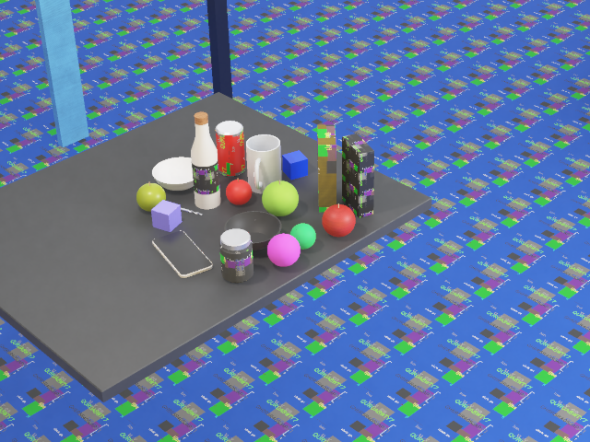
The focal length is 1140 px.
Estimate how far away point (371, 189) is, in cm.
255.6
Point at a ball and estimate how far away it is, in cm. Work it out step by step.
Position in the image: (303, 235)
Edge pixels: (297, 225), (311, 245)
Apparent size = sqrt((311 - 297)^2 + (245 - 225)^2) = 24 px
Physical size: about 5.4 cm
Distance from the camera = focal length * physical size / apparent size = 1140 * 5.4 / 24 = 256.5 cm
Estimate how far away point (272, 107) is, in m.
4.775
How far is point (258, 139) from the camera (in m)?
2.685
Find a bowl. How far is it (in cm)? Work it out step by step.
Position in the image: (256, 226)
Edge pixels: (237, 214), (271, 238)
Apparent size = sqrt((271 - 237)^2 + (238 - 214)^2) = 42 px
Physical size: about 9.3 cm
Distance from the camera = focal length * physical size / apparent size = 1140 * 9.3 / 42 = 252.4 cm
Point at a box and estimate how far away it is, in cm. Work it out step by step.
Position in the image: (358, 175)
Edge pixels: (358, 134), (358, 216)
Apparent size = 216 - 134 = 82 px
Physical size: about 18.7 cm
Distance from the camera = focal length * physical size / apparent size = 1140 * 18.7 / 82 = 260.0 cm
